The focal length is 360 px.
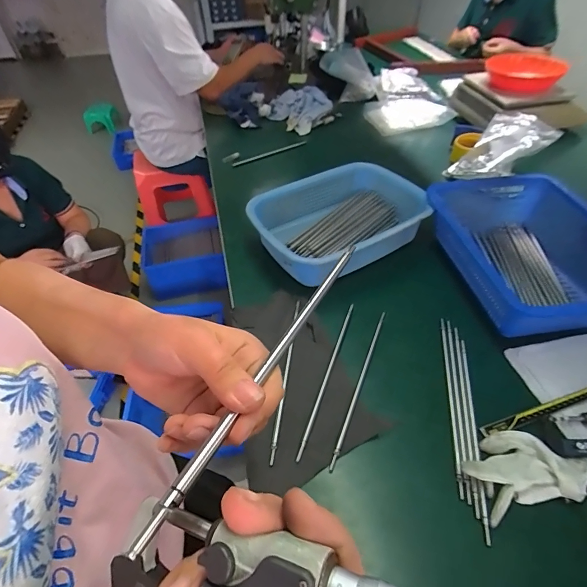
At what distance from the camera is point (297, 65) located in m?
1.44

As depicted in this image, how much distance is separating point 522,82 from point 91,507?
119.7 cm

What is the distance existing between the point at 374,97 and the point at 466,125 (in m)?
0.36

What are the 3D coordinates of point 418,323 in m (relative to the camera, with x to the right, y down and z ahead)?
(0.208, 0.050, 0.598)

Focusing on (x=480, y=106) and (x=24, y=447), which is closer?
(x=24, y=447)

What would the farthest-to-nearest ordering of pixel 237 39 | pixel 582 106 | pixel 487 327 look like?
pixel 237 39, pixel 582 106, pixel 487 327

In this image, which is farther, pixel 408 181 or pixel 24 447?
pixel 408 181

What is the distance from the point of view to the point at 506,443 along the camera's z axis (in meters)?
0.46

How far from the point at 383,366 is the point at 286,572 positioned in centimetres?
45.9

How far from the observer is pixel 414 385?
1.720ft

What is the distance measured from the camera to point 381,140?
3.638 ft

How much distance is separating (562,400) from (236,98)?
1.13 metres

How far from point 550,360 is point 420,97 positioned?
0.93m

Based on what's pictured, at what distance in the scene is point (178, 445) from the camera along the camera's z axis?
0.20 meters

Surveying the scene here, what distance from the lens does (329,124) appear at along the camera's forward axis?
113.7 centimetres

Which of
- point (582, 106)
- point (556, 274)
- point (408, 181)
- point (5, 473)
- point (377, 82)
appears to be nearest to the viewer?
point (5, 473)

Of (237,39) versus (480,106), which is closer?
(480,106)

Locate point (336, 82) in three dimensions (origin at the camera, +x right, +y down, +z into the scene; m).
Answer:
(0.148, -0.719, 1.231)

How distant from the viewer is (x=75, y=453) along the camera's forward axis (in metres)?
0.24

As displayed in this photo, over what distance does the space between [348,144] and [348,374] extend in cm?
80.7

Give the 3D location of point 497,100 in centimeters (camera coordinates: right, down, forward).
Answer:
(54.1, -51.1, 95.6)

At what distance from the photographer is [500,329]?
0.57 m

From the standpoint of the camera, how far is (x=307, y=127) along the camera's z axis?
108.8 cm
